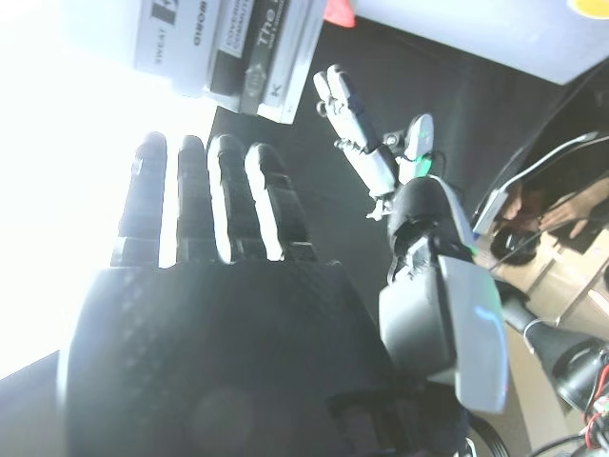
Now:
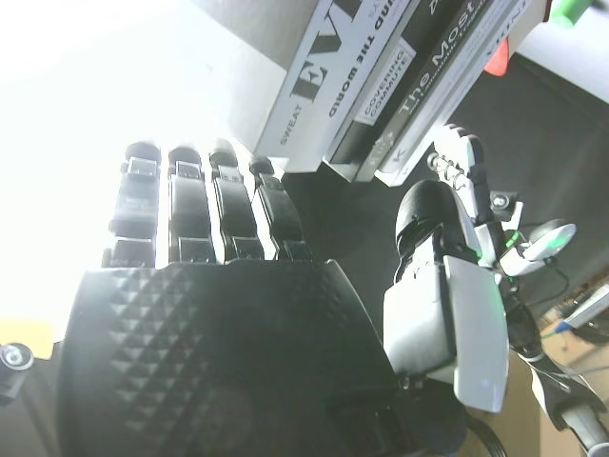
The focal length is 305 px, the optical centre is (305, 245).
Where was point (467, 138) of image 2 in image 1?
[338, 74]
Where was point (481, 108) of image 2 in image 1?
[368, 77]
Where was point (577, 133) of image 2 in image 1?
[450, 83]
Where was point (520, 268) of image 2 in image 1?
[410, 177]
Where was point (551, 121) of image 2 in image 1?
[427, 77]
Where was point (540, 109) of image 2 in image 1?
[416, 69]
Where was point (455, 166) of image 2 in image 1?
[336, 105]
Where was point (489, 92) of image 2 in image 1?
[371, 63]
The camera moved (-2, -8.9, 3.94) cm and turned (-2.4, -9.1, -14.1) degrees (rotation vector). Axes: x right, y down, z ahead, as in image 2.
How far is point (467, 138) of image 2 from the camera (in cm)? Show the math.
Match in image 1: (338, 74)
Lens distortion: small
Without the rotation = (338, 74) rotated by (2.4, 9.1, 14.1) degrees = (435, 70)
Disparity in y = 70 − 138 = -68 px
Pixels from centre = 70 − 245 = -175 px
Depth = (focal length × move down − pixels from centre × move ahead) ÷ disparity = (305 × (-8.9) − (-175) × 3.94) ÷ (-68) = (-2714.5 − (-689.5)) ÷ (-68) = -2025 ÷ (-68) = 29.8 cm
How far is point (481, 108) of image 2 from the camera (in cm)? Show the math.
Match in image 1: (368, 77)
Lens distortion: too large to triangulate
Depth ≈ 72.3 cm
